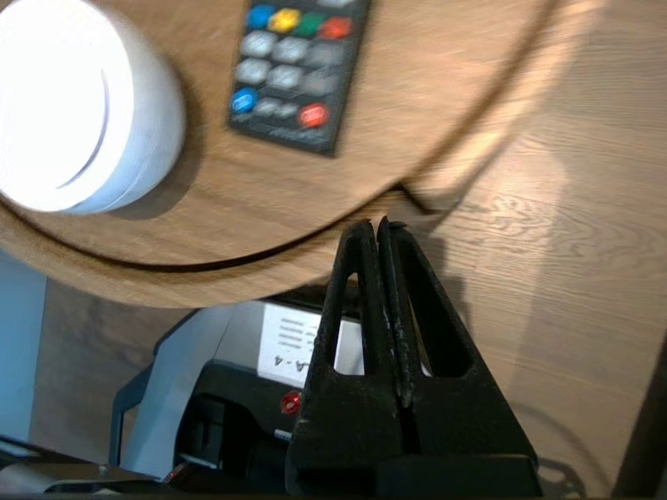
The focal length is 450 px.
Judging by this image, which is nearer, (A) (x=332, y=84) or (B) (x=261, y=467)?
(A) (x=332, y=84)

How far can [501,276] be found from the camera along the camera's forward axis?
66.7cm

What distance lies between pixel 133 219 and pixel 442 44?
0.164 m

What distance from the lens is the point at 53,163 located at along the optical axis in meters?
0.164

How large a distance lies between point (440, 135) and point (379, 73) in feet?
0.116

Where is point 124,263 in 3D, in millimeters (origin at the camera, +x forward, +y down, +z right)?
(230, 7, -108)

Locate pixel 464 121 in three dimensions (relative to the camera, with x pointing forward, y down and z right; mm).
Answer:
(176, -50, 51)

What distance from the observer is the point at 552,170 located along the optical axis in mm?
642

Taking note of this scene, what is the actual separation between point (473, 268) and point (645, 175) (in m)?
0.255

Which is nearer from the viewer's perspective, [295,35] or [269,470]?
[295,35]

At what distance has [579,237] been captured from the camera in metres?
0.633

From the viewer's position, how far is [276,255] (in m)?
0.201

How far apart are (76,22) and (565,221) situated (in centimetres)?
64.0

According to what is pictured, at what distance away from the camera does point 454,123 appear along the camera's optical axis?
0.583 ft

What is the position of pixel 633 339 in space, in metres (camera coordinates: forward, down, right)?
(0.618, 0.124, 0.412)

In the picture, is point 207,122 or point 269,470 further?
point 269,470

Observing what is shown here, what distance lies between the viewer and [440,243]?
0.695 metres

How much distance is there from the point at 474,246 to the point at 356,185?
0.530 m

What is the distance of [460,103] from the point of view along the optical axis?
6.94 inches

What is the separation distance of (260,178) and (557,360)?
0.607m

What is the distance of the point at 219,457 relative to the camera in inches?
23.17
